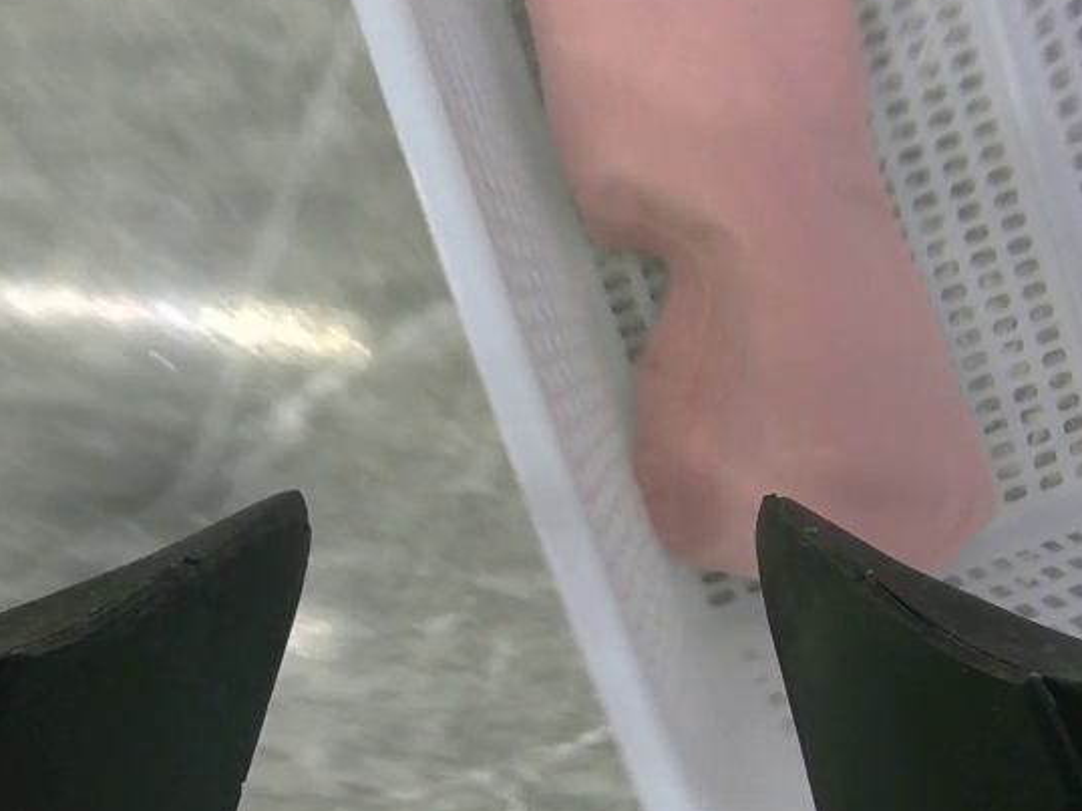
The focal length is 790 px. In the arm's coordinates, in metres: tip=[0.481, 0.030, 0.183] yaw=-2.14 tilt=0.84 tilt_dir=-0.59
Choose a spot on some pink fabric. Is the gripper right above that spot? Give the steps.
Pink fabric: pixel (704, 59)
Going straight down, the gripper lands at: (539, 447)
Error right in the picture ≈ 0.052 m
Error up in the picture ≈ 0.125 m
Picture right, in the arm's axes = (cos(yaw), sin(yaw)) = (cos(-2.14), sin(-2.14)) = (-0.539, -0.842)
Picture up, in the arm's axes = (-sin(yaw), cos(yaw)) = (0.842, -0.539)
Move = error right · picture right + error up · picture up = 0.052 · (-0.539, -0.842) + 0.125 · (0.842, -0.539) = (0.077, -0.111) m
Target = tip + move = (0.481, 0.030) + (0.077, -0.111) = (0.558, -0.081) m
Distance to move = √(0.077² + (-0.111)²) = 0.135 m
Lined up (within 0.02 m)? 0.135 ≥ 0.02, so no
